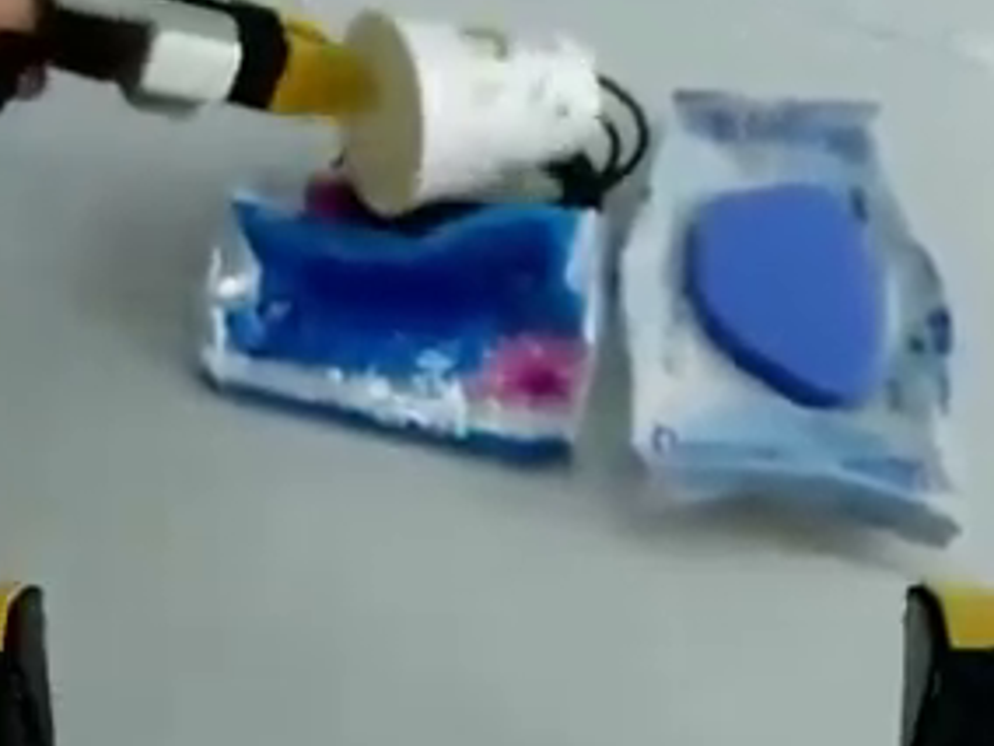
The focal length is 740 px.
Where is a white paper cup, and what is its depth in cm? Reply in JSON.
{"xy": [474, 110], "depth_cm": 24.0}
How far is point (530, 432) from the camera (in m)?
0.220
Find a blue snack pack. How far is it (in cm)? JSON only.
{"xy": [785, 306], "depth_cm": 24.3}
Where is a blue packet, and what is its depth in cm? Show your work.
Pixel: (449, 330)
Edge pixels: (207, 278), (597, 343)
Span in the image = sqrt((597 - 207)**2 + (343 - 278)**2) = 395 px
Physical span ~ 13.5 cm
Depth = focal length * physical span / span in the image = 740 * 13.5 / 395 = 25.3 cm
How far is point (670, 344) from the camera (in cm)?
23.3
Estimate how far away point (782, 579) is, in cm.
18.5
